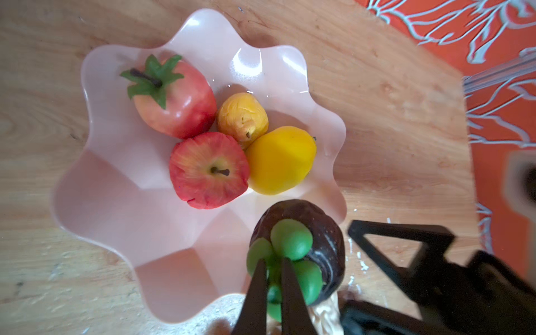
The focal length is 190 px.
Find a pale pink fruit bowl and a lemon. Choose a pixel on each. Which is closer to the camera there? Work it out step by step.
Pale pink fruit bowl: at (116, 203), depth ≈ 14.1 cm
Lemon: at (279, 159), depth ≈ 18.6 cm
Depths: 14.1 < 18.6
Closer: pale pink fruit bowl
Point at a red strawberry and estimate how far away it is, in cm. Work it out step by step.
Pixel: (180, 104)
Opposite edges: (141, 115), (204, 77)
Apparent size = √((204 - 141)² + (115 - 77)²) = 74 px
Actual size ≈ 5.6 cm
Depth = focal length · actual size / apparent size = 190 · 5.6 / 74 = 14.4 cm
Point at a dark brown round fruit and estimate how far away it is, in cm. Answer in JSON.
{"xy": [322, 231], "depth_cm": 10.7}
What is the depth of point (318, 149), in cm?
23.4
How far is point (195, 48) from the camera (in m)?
0.17
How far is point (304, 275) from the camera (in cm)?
8.8
